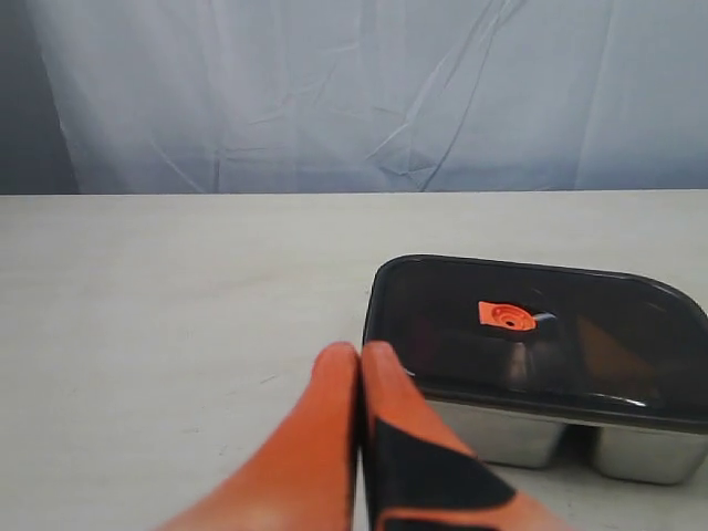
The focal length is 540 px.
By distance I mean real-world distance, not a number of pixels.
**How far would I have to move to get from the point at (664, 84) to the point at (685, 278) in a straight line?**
308 millimetres

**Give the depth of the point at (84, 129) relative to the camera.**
709 millimetres

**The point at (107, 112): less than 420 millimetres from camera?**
no

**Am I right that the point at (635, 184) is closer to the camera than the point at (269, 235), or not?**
no

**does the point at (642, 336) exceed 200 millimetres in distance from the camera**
yes

